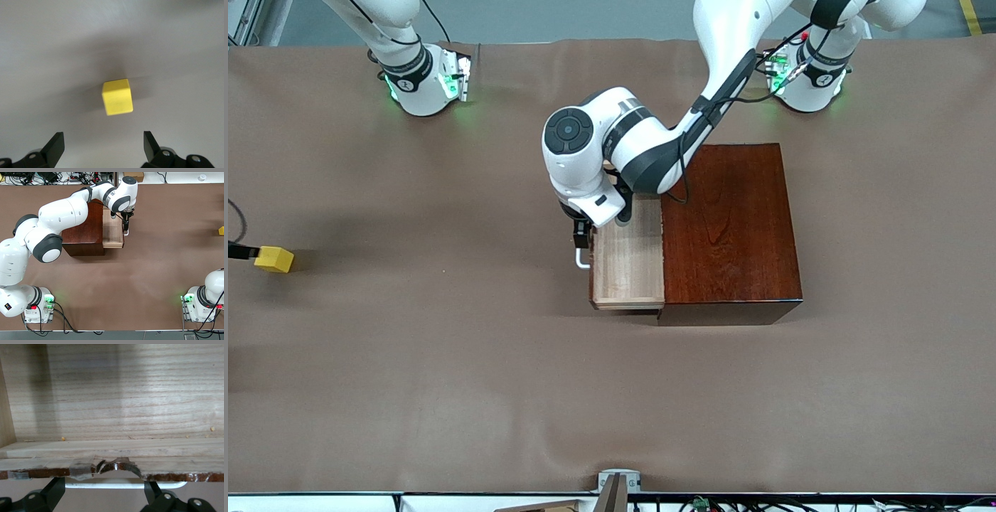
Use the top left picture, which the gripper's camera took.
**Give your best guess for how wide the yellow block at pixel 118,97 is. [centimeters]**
It's about 5.2 cm across.

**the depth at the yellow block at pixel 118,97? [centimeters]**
Approximately 24.4 cm.

